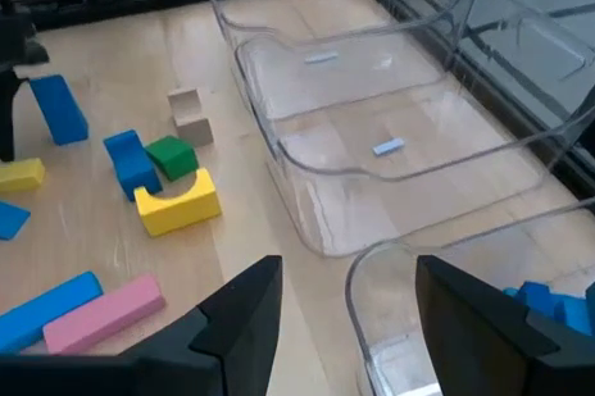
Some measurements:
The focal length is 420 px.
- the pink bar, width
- A grasp on the pink bar requires a jaw opening of about 0.026 meters.
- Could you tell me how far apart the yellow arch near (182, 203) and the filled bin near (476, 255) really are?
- distance from the yellow arch to the filled bin is roughly 0.229 meters
